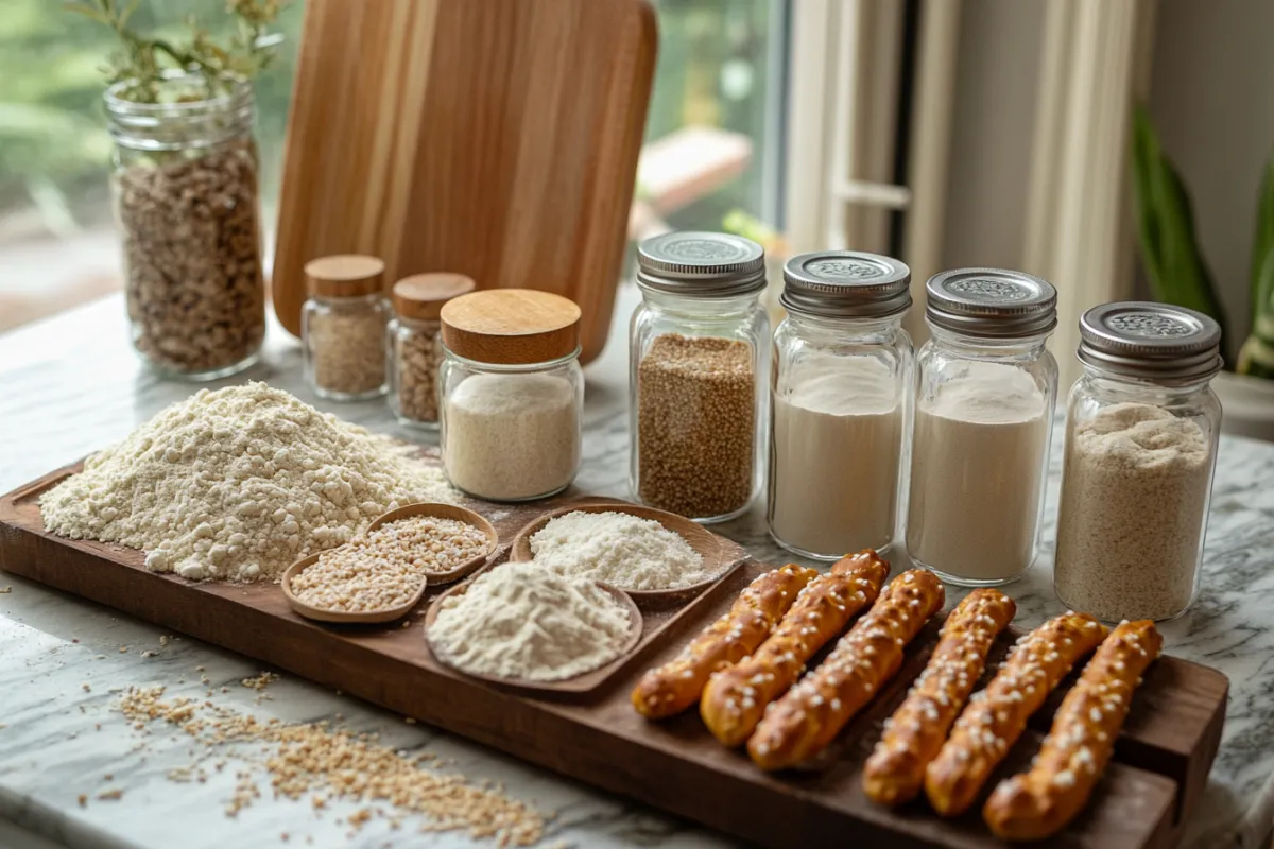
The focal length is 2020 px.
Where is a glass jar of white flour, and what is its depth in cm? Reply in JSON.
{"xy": [981, 425], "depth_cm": 90.7}
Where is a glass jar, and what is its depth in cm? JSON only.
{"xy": [1138, 462], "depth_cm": 87.4}
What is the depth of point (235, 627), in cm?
90.1
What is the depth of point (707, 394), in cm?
98.0
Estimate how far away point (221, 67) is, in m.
1.138
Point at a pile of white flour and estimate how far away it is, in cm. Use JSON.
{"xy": [238, 486], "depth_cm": 93.8}
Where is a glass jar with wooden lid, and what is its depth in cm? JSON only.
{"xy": [510, 394], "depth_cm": 100.4}
